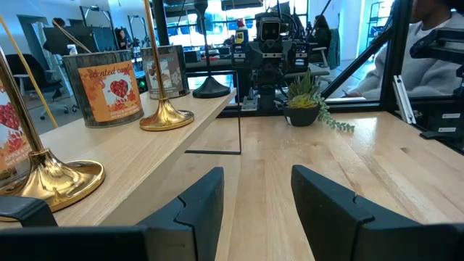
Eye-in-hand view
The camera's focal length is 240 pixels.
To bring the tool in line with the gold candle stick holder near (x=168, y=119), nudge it left.
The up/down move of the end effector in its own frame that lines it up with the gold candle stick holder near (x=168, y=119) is 0.022m down.
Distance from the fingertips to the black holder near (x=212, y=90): 0.318m.
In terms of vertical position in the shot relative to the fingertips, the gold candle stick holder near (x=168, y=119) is further up.
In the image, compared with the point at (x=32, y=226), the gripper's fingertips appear higher.
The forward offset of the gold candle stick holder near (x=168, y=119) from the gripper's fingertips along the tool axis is 0.165m.
